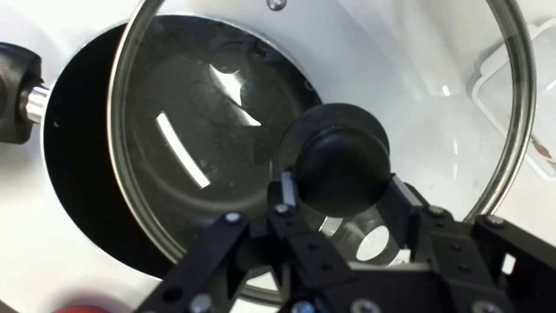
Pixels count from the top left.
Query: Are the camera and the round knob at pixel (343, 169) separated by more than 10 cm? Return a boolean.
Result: true
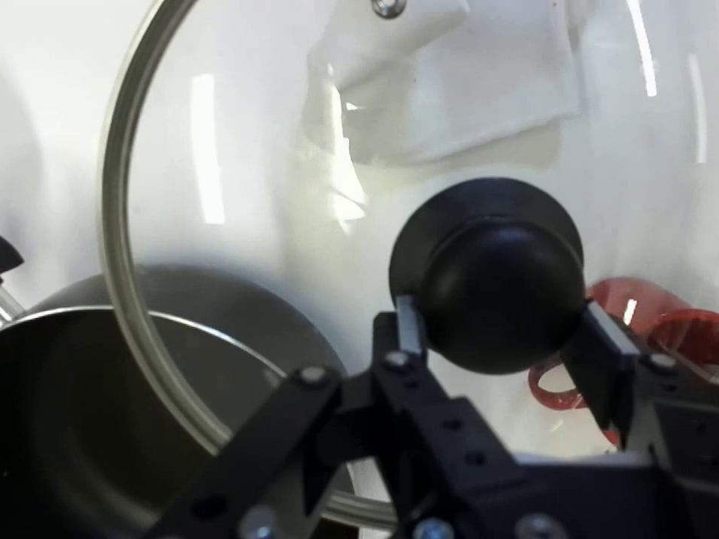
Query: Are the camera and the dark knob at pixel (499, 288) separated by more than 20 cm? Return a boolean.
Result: false
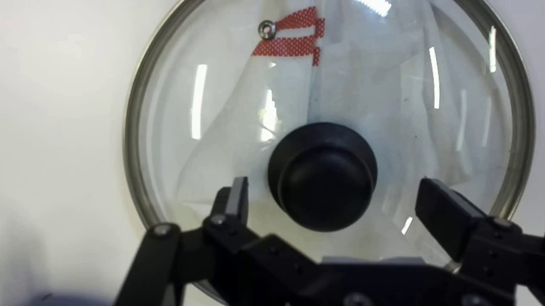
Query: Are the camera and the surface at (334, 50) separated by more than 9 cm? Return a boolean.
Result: true
